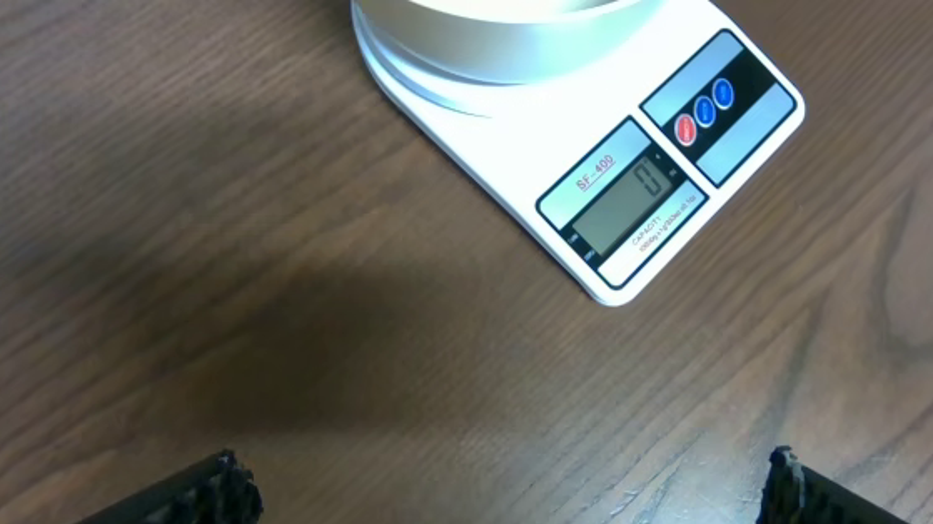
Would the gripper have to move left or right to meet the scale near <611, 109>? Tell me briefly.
Measured against the claw, the scale near <611, 109> lies right.

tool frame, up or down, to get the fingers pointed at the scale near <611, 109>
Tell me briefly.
You'd move up.

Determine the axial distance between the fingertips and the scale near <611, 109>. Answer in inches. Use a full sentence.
To be level with the scale near <611, 109>, the gripper must still advance 7.9 in.

